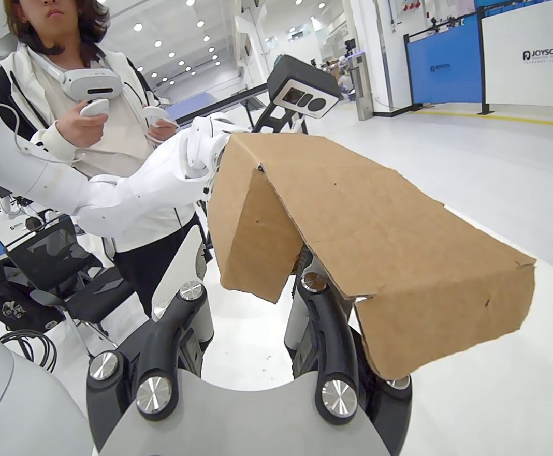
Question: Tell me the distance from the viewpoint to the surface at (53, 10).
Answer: Looks like 48.6 cm.

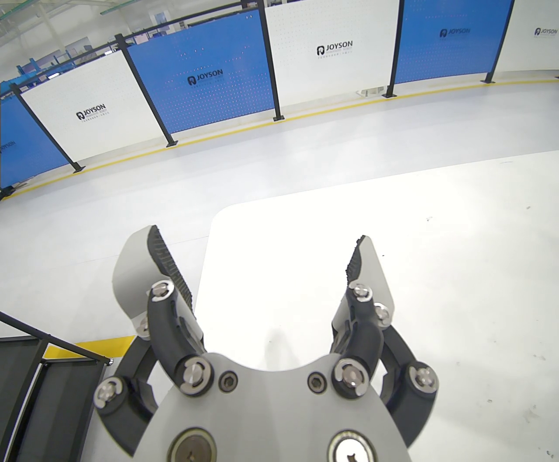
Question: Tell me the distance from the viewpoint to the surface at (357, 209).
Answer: Looks like 37.4 cm.

